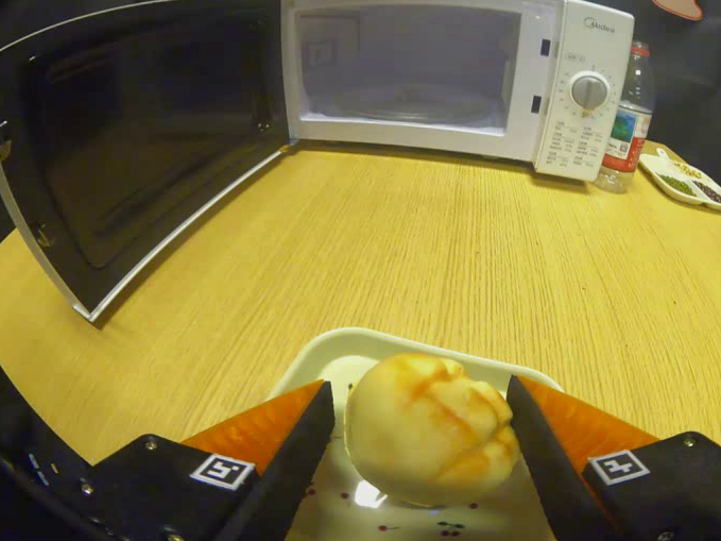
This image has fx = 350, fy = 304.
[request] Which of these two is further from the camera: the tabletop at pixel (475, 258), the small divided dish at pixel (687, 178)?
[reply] the small divided dish
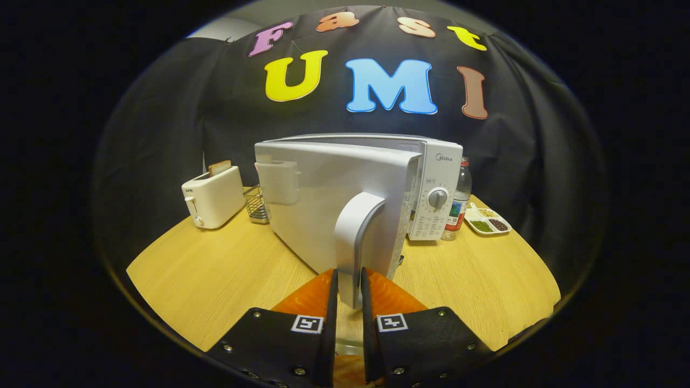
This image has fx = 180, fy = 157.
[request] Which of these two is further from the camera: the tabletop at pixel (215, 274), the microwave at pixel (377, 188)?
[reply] the tabletop
